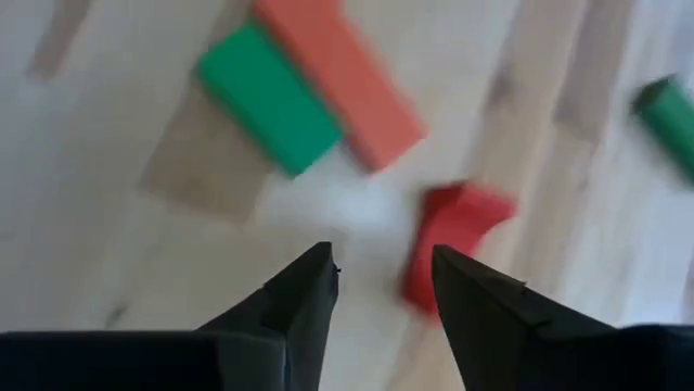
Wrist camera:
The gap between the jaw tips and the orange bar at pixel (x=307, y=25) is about 104 mm.
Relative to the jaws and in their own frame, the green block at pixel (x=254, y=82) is 51 mm to the left, 49 mm up and 55 mm forward.
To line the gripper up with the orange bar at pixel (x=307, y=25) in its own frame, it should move 30 mm to the left and 71 mm up.
